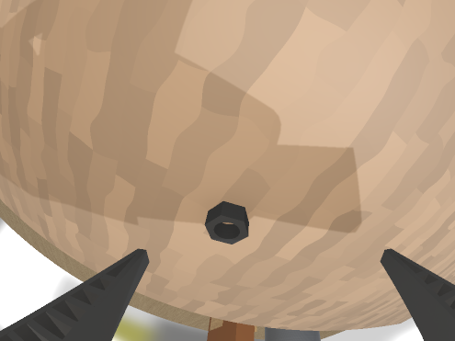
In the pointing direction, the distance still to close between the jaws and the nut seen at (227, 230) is fifteen millimetres.
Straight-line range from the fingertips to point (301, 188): thirty-three millimetres.
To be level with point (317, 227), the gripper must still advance eighteen millimetres.
